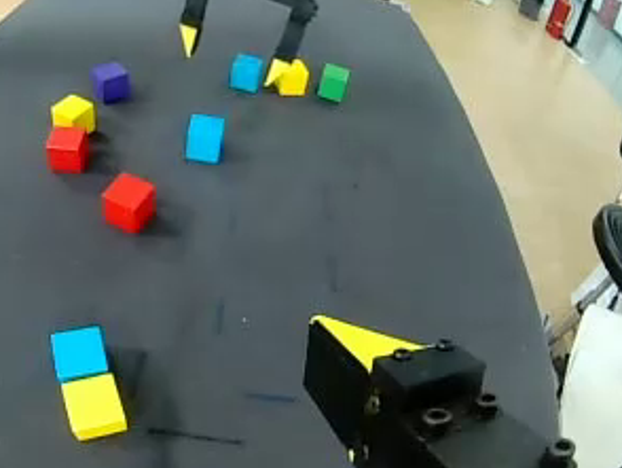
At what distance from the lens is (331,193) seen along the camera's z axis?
0.414 m

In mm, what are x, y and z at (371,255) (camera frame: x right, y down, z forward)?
(52, 18, 380)

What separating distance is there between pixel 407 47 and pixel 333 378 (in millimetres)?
679

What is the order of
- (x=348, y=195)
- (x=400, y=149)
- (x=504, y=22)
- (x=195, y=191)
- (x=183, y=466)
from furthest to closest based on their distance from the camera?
(x=504, y=22) > (x=400, y=149) > (x=348, y=195) > (x=195, y=191) > (x=183, y=466)

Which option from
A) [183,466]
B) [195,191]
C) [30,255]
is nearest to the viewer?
[183,466]

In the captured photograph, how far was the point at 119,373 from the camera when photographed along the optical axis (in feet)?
0.842

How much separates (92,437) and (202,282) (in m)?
0.137

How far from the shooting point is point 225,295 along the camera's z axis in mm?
317

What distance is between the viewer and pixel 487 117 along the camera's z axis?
7.205 feet

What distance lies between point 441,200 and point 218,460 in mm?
322

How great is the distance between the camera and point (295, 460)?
257 mm

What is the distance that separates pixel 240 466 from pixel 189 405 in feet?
0.169

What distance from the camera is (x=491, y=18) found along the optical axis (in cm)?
348.4

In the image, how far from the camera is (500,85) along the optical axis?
2.512 m

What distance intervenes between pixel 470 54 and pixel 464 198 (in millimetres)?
2680

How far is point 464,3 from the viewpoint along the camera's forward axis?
355.0 cm

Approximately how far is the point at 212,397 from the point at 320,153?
0.871ft

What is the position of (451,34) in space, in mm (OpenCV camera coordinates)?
(1093, -1322, 2877)

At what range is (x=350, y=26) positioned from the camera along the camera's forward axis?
67.7 centimetres

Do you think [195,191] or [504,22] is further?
[504,22]

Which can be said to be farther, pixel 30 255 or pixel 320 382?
pixel 30 255

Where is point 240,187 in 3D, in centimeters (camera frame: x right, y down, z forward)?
(-6.2, -4.1, 38.9)
